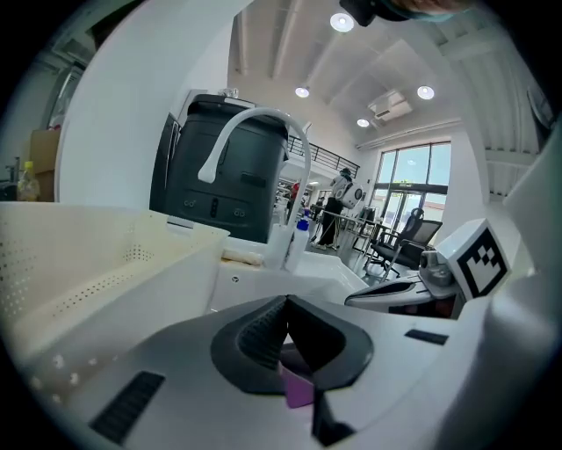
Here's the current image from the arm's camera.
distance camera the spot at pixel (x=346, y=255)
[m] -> 2.4 meters
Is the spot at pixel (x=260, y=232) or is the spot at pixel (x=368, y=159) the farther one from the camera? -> the spot at pixel (x=368, y=159)
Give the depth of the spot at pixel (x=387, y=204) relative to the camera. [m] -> 4.4 meters
